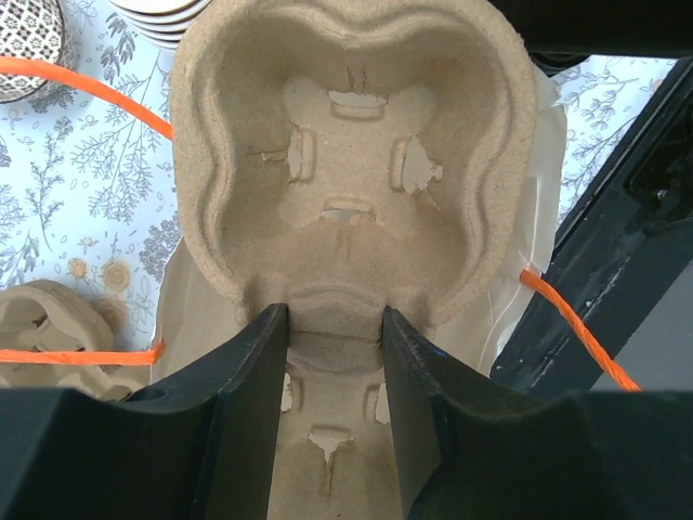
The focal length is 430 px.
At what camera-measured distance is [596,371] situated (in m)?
0.45

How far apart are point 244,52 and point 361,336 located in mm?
96

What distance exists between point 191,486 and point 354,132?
0.13m

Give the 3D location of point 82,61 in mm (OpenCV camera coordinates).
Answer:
(-238, -189, 391)

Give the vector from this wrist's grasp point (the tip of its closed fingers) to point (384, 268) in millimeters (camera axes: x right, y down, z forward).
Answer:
(18, -17, 1)

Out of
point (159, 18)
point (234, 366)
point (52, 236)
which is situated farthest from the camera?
point (52, 236)

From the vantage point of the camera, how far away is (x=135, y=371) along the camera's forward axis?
386 mm

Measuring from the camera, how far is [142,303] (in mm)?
428

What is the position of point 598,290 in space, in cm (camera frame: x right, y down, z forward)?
(26.8, 2.8, 43.3)

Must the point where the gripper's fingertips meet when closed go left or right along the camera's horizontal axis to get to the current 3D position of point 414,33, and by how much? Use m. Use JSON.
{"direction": "right", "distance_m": 0.022}

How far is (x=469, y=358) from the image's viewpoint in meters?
0.23

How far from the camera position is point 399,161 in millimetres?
158

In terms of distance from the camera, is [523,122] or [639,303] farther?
[639,303]

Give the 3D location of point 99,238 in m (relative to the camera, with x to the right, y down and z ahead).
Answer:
(-0.237, -0.025, 0.417)

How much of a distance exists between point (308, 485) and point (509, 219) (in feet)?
0.46

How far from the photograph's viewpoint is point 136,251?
0.42 m

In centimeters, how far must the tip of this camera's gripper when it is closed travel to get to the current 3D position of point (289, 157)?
6.2

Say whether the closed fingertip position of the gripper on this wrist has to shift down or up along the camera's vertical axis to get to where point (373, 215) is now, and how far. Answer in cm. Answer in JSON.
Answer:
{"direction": "up", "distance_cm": 3.7}

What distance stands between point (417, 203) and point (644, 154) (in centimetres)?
37.6

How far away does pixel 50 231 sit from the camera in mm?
416

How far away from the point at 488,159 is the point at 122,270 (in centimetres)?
39.8

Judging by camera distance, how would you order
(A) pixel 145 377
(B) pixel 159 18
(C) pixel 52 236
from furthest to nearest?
(C) pixel 52 236
(A) pixel 145 377
(B) pixel 159 18

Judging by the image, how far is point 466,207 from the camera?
5.09 inches

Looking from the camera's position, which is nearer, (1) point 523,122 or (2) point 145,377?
(1) point 523,122

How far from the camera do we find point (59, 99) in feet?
1.30

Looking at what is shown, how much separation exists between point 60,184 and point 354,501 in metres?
0.40

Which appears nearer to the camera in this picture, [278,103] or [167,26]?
[278,103]
